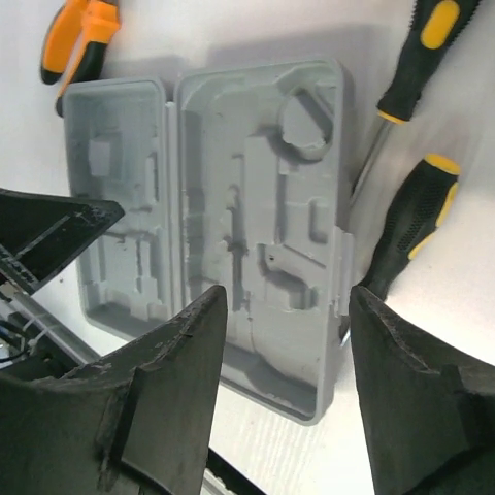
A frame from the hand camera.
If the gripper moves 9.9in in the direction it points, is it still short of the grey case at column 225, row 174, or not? nope
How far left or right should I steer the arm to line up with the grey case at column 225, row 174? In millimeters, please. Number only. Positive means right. -41
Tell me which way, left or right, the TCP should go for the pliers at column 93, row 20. left
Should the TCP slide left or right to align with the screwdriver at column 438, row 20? right
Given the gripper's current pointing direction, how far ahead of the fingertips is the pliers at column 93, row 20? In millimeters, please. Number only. 229
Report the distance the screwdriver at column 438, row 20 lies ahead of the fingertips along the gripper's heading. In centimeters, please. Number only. 10.0
